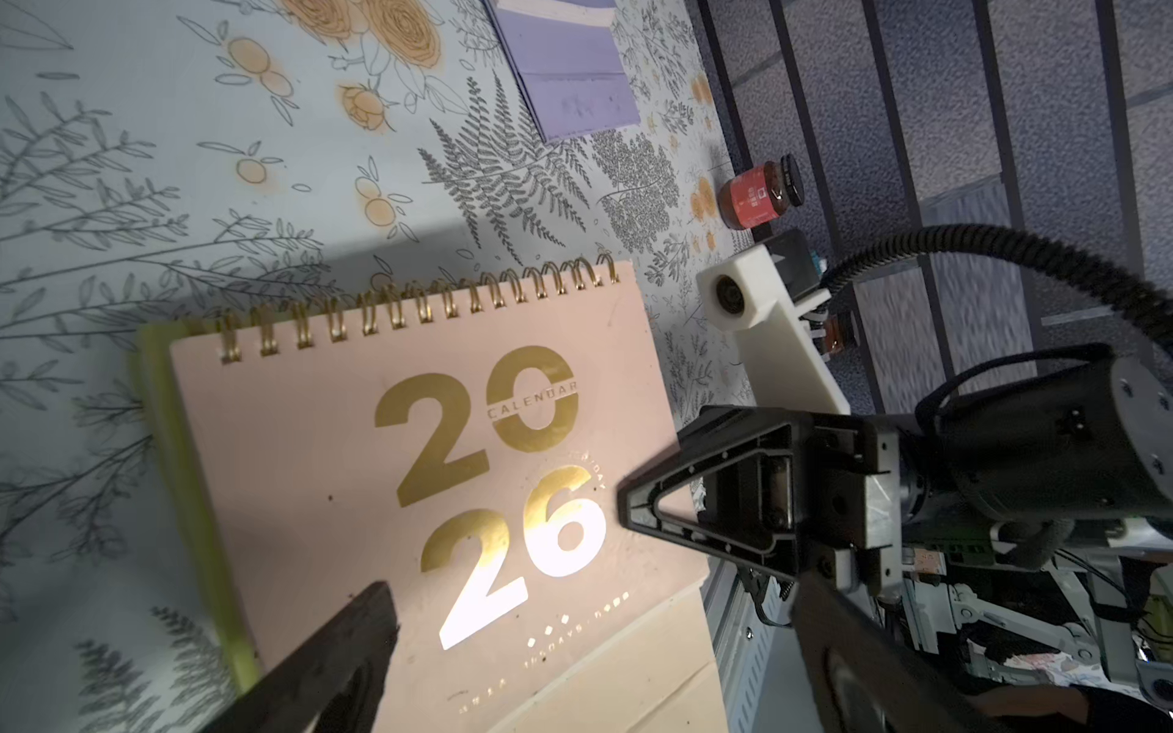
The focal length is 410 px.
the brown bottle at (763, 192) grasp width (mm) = 59
